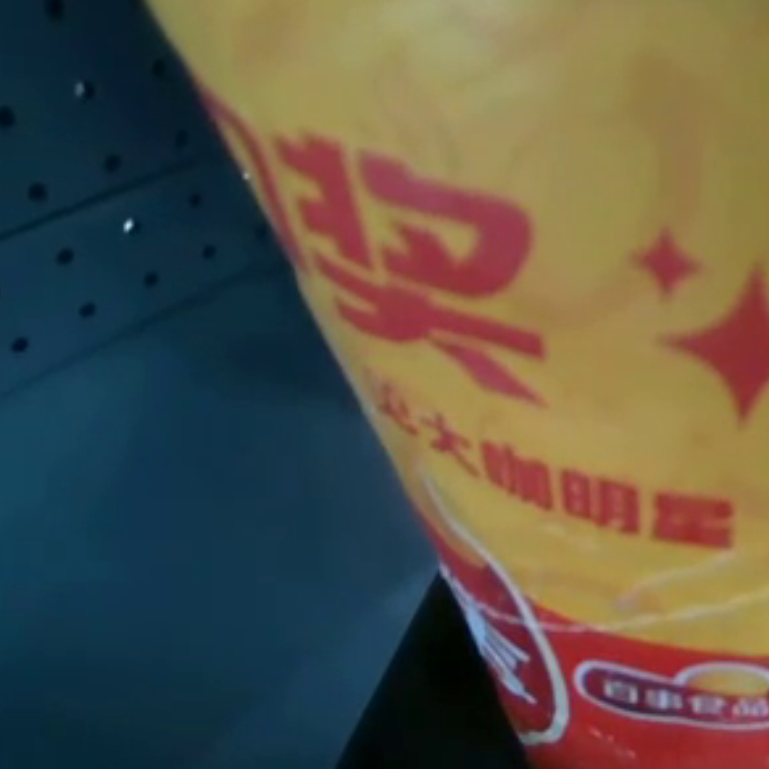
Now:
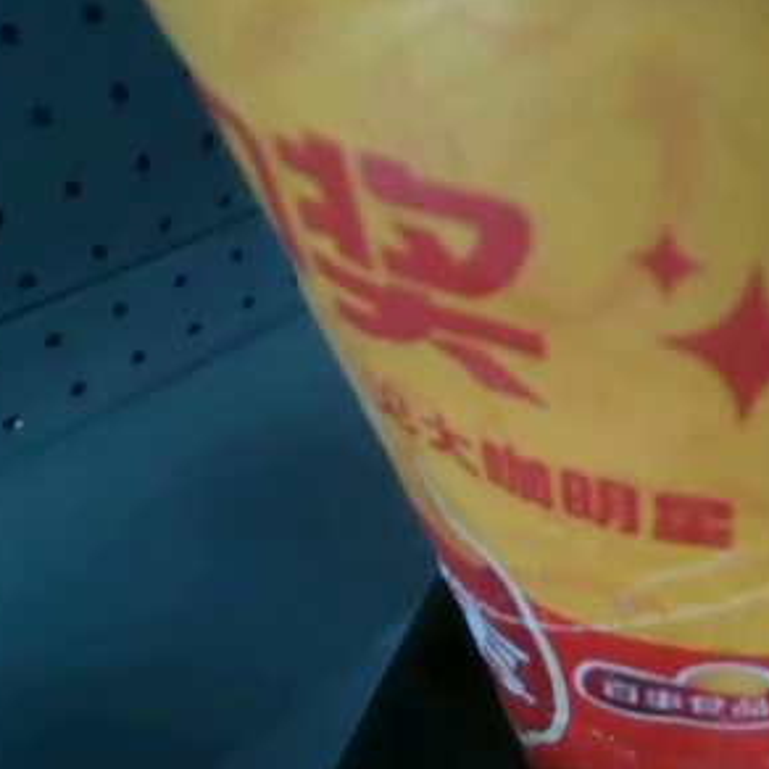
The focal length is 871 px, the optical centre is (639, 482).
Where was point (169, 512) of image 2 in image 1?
[125, 480]
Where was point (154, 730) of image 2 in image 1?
[109, 719]
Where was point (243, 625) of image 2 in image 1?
[207, 603]
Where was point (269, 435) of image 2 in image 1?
[234, 398]
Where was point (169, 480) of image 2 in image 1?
[124, 446]
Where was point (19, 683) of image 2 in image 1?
out of view
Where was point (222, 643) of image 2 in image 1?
[184, 623]
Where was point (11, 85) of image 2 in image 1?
out of view
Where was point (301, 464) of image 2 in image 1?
[269, 429]
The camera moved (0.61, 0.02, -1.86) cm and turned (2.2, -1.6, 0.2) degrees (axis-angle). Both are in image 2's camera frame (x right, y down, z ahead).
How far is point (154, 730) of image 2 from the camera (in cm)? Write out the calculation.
In image 1: (109, 719)
Lens distortion: small
Corrected for the turn = (109, 719) rotated by (-2.2, 1.6, -0.2) degrees = (137, 753)
Parallax in y = 753 - 730 = 23 px
Pixels from centre = 753 - 482 = 271 px
Depth = (focal length · move down - pixels from centre · move ahead) / parallax = (871 · 0.02 - 271 · (-1.86)) / 23 = (17.42 - (-504.06)) / 23 = 521.48 / 23 = 22.7 cm
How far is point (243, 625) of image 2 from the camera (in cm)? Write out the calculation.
In image 1: (207, 603)
Lens distortion: small
Corrected for the turn = (207, 603) rotated by (-2.2, 1.6, -0.2) degrees = (235, 637)
Parallax in y = 637 - 625 = 12 px
Pixels from centre = 637 - 482 = 155 px
Depth = (focal length · move down - pixels from centre · move ahead) / parallax = (871 · 0.02 - 155 · (-1.86)) / 12 = (17.42 - (-288.3)) / 12 = 305.72 / 12 = 25.5 cm
